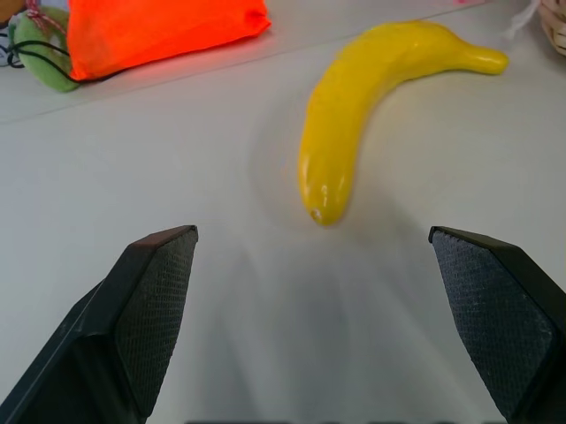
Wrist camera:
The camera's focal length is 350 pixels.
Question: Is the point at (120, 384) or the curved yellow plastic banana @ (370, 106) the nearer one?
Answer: The point at (120, 384).

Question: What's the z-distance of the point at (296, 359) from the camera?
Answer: 4.7 inches.

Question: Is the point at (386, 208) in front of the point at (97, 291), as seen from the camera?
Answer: No.

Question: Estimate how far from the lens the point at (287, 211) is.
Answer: 6.3 inches.

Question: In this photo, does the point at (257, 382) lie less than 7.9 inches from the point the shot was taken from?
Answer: Yes.

